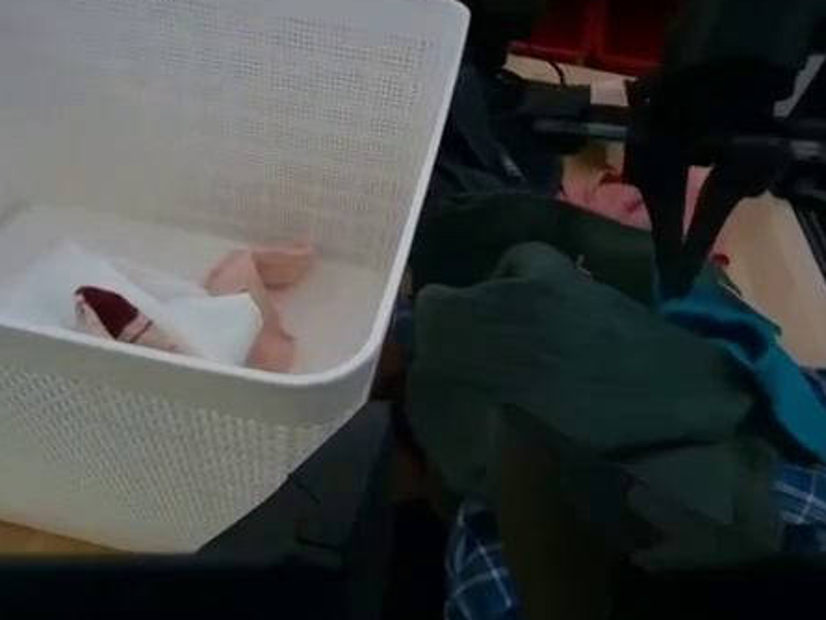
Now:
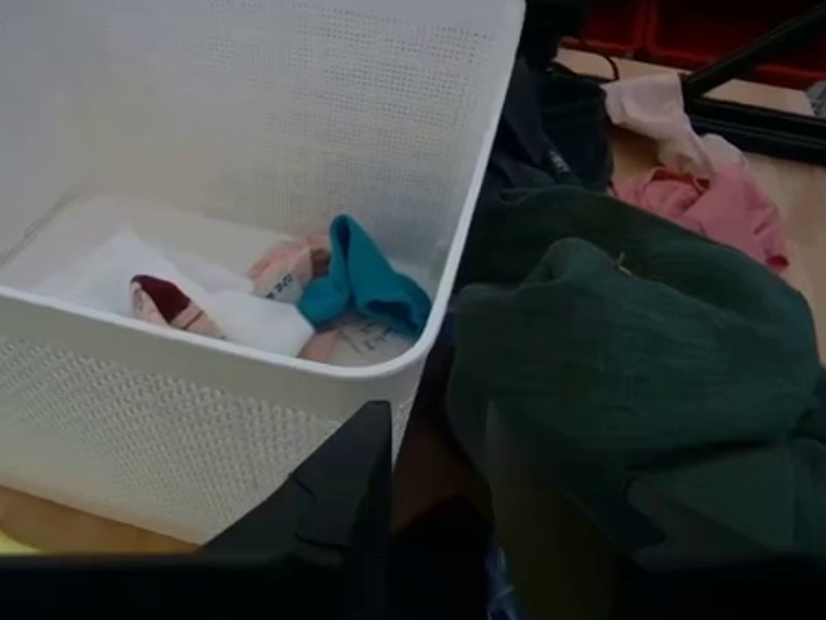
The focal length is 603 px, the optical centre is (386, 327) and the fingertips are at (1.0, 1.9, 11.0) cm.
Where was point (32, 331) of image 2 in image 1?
out of view
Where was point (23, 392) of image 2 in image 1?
out of view
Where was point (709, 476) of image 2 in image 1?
[655, 471]
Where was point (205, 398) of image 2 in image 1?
[154, 410]
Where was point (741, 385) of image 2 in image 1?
[683, 381]
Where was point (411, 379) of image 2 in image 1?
[359, 384]
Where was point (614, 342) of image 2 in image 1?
[574, 341]
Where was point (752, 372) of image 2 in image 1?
[693, 368]
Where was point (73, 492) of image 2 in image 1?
[24, 511]
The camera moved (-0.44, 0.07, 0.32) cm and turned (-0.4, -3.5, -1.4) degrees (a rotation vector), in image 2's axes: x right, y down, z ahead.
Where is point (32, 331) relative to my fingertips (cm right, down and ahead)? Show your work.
Same point in image 1: out of view, so can't triangulate
Depth ~ 17.5 cm
Right of the camera = (x - centre x) * depth / focal length = (32 - 386) * 17.5 / 603 = -10.3 cm
Down from the camera = (y - centre y) * depth / focal length = (331 - 327) * 17.5 / 603 = 0.1 cm
From the fingertips = (right, down, depth) - fingertips = (-10.3, 0.1, 17.5) - (1.0, 1.9, 11.0) = (-11.3, -1.8, 6.5) cm
Between the fingers? no
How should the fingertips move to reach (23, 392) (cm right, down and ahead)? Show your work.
Same point in image 1: out of view, so can't triangulate
Depth ~ 21.3 cm
Right of the camera ~ -13.0 cm
Down from the camera ~ 2.3 cm
From the fingertips = (right, down, depth) - fingertips = (-13.0, 2.3, 21.3) - (1.0, 1.9, 11.0) = (-14.0, 0.4, 10.3) cm
Between the fingers? no
